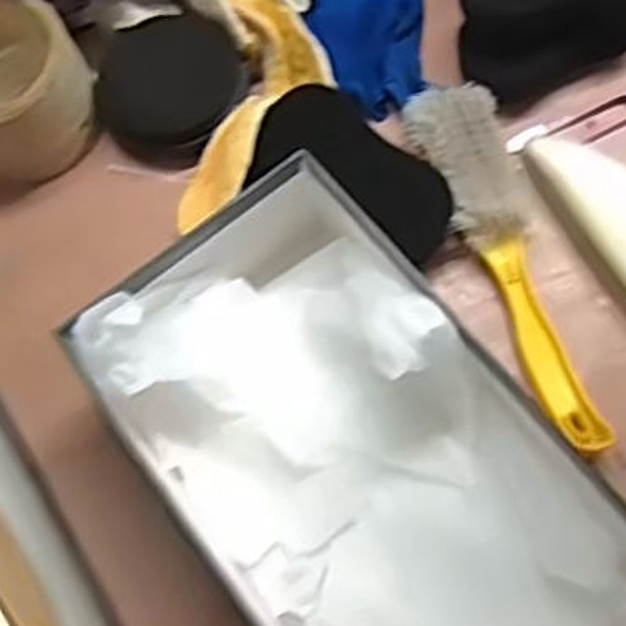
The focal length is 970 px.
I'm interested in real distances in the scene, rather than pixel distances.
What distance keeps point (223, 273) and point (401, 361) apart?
13.2 centimetres

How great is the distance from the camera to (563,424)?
1.713ft

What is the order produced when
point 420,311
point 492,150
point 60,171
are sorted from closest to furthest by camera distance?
1. point 420,311
2. point 492,150
3. point 60,171

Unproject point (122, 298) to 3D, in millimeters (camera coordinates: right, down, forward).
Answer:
(-90, -8, 473)

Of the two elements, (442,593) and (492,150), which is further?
(492,150)

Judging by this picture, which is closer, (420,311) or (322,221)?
(420,311)

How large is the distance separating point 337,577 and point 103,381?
15.2cm

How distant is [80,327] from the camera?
0.48 metres

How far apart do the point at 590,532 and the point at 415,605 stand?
94 millimetres

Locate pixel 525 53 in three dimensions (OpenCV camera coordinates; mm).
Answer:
(135, -164, 589)

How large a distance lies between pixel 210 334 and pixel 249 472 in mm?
74

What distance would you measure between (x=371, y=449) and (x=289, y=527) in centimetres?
5.6

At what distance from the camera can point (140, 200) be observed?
608mm

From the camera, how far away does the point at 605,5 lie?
576 mm

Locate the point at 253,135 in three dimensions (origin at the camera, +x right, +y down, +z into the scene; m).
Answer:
(-0.035, -0.104, 0.563)

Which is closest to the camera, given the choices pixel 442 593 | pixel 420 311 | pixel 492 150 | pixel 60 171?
pixel 420 311

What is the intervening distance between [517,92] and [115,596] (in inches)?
14.60

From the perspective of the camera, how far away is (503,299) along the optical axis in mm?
555

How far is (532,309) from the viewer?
0.55 meters

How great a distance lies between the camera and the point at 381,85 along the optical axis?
59.7 centimetres

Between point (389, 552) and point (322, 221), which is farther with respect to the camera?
point (322, 221)

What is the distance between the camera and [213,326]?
20.85 inches

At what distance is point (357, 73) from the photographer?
23.46 inches
